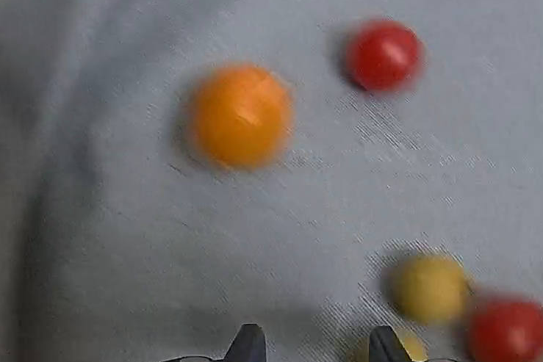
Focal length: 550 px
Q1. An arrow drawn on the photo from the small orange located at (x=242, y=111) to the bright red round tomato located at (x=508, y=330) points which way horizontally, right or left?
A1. Right.

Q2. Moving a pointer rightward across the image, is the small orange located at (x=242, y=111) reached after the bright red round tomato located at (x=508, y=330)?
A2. No.

